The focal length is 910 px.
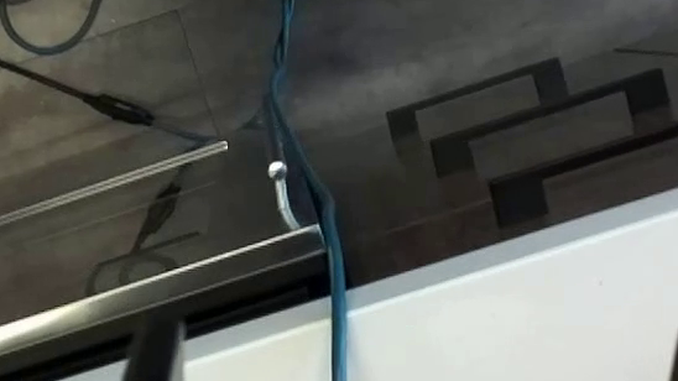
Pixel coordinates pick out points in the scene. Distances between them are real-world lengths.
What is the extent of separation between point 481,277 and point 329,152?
2.341 ft

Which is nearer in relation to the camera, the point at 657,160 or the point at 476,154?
the point at 657,160

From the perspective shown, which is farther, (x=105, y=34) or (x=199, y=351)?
(x=105, y=34)

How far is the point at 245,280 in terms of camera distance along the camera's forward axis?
570 mm

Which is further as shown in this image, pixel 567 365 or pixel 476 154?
pixel 476 154

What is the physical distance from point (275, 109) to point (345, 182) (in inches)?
4.43

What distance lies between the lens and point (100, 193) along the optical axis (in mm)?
1146

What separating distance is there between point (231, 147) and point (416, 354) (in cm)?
67.2

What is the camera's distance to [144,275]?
1.917 ft

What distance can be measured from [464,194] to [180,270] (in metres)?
0.263

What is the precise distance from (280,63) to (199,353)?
0.841 meters

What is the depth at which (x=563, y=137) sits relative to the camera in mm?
786

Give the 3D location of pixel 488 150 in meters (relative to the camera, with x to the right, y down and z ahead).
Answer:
(0.129, -0.034, 0.820)

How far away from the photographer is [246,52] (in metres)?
1.335

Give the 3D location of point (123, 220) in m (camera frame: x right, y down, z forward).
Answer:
(-0.207, 0.029, 0.854)

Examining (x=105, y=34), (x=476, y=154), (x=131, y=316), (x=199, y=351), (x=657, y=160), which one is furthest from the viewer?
(x=105, y=34)

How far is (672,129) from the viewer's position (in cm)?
66.8

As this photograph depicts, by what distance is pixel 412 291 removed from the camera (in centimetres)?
52.6

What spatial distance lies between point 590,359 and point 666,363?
44 mm

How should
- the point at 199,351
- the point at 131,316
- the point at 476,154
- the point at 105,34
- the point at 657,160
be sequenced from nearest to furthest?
1. the point at 199,351
2. the point at 131,316
3. the point at 657,160
4. the point at 476,154
5. the point at 105,34

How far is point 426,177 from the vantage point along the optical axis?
0.861 m

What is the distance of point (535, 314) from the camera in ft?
1.747

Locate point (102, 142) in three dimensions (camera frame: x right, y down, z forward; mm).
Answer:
(-356, -71, 1343)
